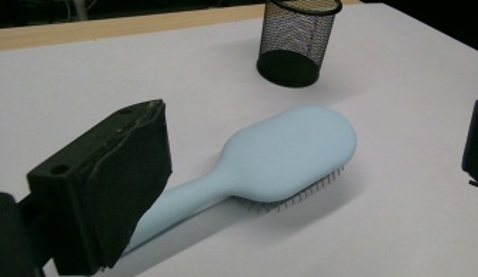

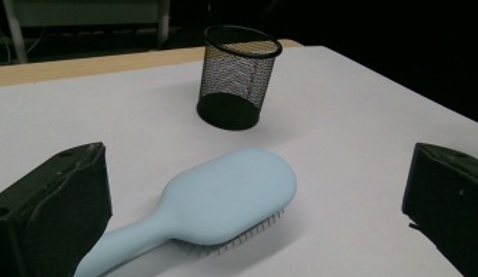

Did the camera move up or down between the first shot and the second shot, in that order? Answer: up
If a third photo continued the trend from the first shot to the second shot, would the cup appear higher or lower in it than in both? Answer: lower
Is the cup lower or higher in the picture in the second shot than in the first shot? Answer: lower
